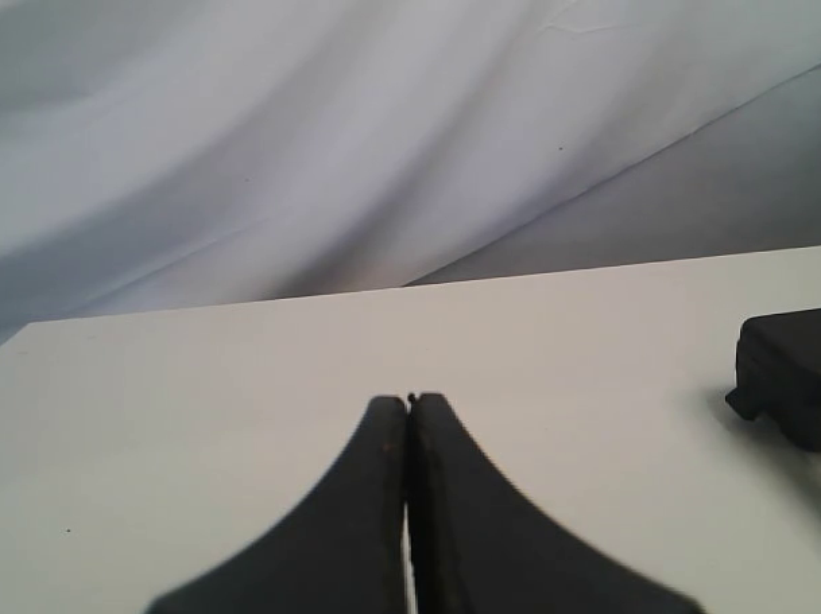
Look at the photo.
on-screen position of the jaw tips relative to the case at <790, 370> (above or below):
Below.
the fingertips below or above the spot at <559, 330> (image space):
Below.
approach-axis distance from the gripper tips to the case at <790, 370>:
25.9 centimetres.
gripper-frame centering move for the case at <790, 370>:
Right by 23.1 centimetres / down by 11.3 centimetres.
